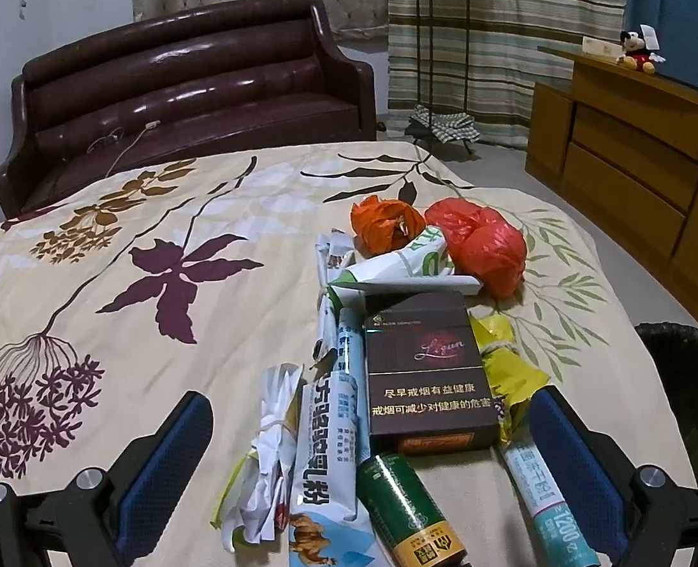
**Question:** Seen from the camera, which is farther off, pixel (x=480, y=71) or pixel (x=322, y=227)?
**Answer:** pixel (x=480, y=71)

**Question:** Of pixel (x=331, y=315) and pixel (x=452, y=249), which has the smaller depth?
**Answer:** pixel (x=331, y=315)

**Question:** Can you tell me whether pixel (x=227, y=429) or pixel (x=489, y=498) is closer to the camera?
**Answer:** pixel (x=489, y=498)

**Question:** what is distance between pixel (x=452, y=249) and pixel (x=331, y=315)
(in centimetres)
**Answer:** 9.5

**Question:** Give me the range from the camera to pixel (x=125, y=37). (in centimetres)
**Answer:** 155.4

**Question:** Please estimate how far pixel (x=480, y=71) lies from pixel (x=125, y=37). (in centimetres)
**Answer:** 198.2

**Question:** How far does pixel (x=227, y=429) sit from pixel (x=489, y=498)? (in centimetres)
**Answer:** 12.6

